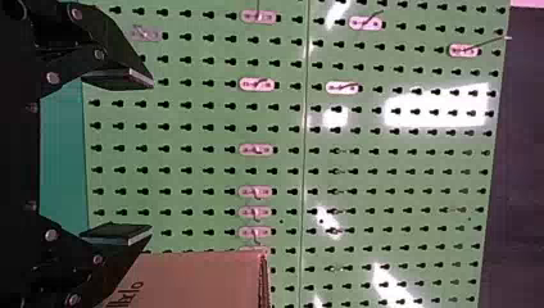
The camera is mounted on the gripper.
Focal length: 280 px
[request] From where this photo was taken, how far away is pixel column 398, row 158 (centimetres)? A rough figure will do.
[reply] 67 centimetres
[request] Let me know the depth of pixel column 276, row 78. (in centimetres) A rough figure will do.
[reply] 62 centimetres
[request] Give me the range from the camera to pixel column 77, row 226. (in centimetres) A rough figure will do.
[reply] 63 centimetres
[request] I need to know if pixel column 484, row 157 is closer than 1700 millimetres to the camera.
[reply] yes
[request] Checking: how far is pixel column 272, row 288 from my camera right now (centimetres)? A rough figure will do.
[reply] 70 centimetres
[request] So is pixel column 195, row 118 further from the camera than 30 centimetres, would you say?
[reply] yes
